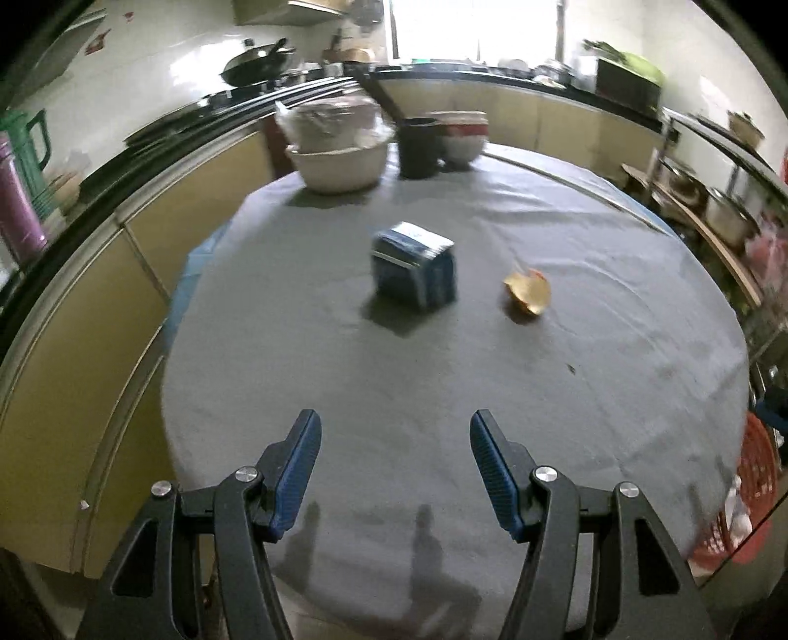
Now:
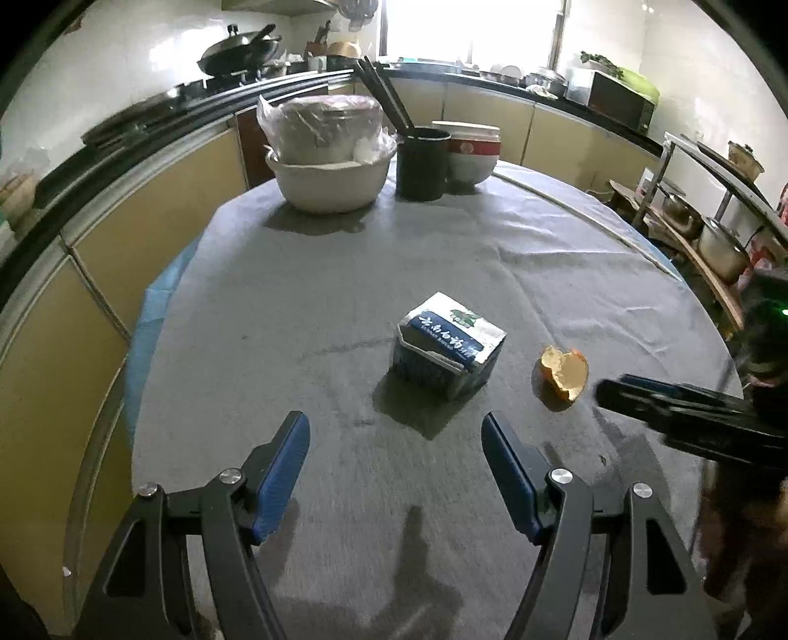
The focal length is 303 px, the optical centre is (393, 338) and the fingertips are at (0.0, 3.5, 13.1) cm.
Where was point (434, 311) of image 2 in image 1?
[398, 231]
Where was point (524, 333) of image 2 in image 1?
[496, 266]
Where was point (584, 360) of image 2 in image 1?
[546, 280]
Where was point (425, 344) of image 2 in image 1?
[390, 252]
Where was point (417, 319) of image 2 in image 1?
[385, 237]
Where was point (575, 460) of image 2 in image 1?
[541, 364]
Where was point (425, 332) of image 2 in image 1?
[391, 244]
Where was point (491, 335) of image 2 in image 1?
[441, 240]
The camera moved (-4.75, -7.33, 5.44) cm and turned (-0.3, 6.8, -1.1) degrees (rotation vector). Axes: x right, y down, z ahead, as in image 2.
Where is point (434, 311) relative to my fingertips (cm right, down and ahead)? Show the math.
Match in image 1: (398, 231)
Lens distortion: too large to triangulate
Estimated depth ~ 18.6 cm
Right of the camera = (x - centre x) * depth / focal length = (434 - 393) * 18.6 / 303 = 2.5 cm
Down from the camera = (y - centre y) * depth / focal length = (311 - 338) * 18.6 / 303 = -1.7 cm
From the fingertips = (right, down, depth) - fingertips = (2.5, -1.7, 18.6) - (0.0, 3.5, 13.1) = (2.5, -5.2, 5.5) cm
Is that point where the fingertips would close? no
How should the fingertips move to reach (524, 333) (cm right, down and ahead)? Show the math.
Match in image 1: (496, 266)
Lens distortion: small
Without the rotation = (496, 266) rotated by (0.3, -6.8, 1.1) degrees = (459, 268)
Disparity in x = 459 - 524 = -65 px
Pixels from centre = 459 - 393 = 66 px
Depth = (focal length * move right - pixels from centre * move ahead) / disparity = (303 * (-4.75) - 66 * 5.44) / (-65) = (-1439.25 - 359.04) / (-65) = -1798.29 / (-65) = 27.7 cm
Right of the camera ~ 12.8 cm
Down from the camera ~ -0.4 cm
From the fingertips = (right, down, depth) - fingertips = (12.8, -0.4, 27.7) - (0.0, 3.5, 13.1) = (12.8, -3.9, 14.6) cm
Is that point where the fingertips would close? no
